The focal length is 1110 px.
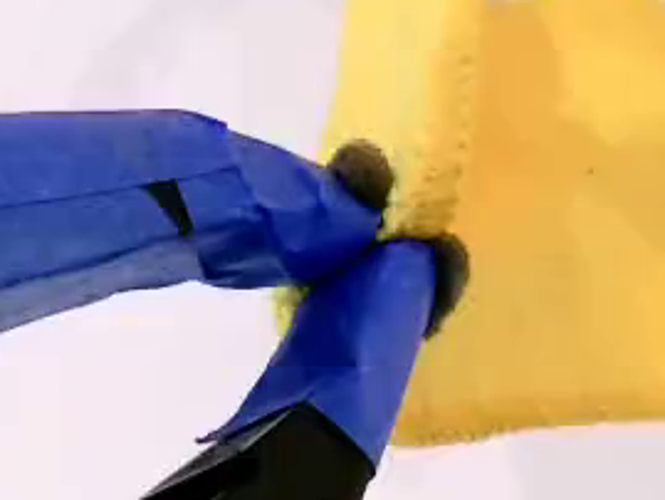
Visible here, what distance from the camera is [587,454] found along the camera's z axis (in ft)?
0.932

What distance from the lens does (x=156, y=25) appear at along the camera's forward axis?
0.469 m

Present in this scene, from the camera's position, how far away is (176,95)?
1.489 ft

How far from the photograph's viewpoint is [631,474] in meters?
0.273
